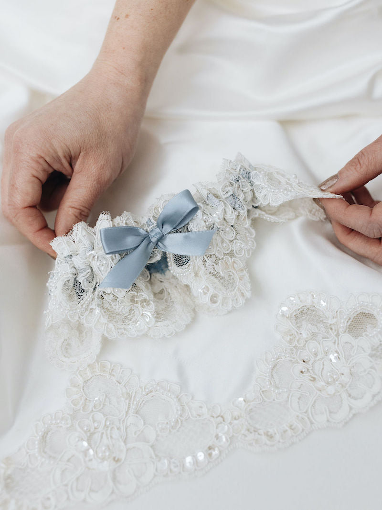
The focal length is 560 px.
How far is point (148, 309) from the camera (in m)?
0.331
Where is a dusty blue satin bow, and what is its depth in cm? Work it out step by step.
Position in the image: (153, 238)
Endpoints: (99, 286), (197, 209)
Size in the image = √((197 − 99)² + (286 − 209)²) = 125 px
True size ≈ 7.2 cm
Depth = focal length × true size / size in the image = 560 × 7.2 / 125 = 32.3 cm
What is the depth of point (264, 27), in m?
0.401
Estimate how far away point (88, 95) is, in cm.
37.5
